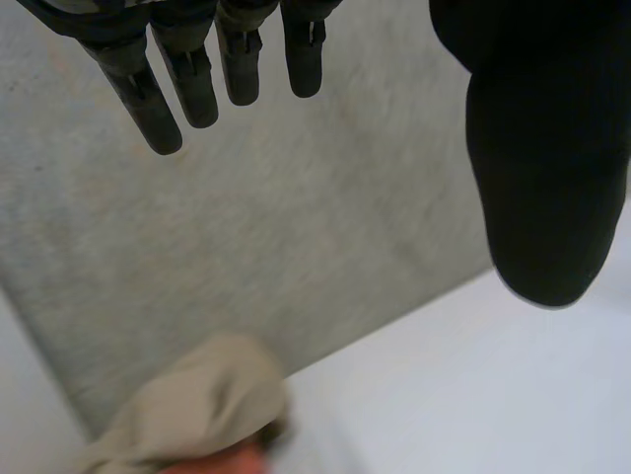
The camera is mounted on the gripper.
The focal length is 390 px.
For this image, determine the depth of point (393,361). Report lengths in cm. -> roughly 52.2 centimeters
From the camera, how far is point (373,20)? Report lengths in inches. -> roughly 24.8 inches
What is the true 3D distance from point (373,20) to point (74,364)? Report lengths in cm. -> roughly 73.3 centimeters
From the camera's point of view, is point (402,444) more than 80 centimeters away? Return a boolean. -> false
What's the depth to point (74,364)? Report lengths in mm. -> roughly 606 millimeters
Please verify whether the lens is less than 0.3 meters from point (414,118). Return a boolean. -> false
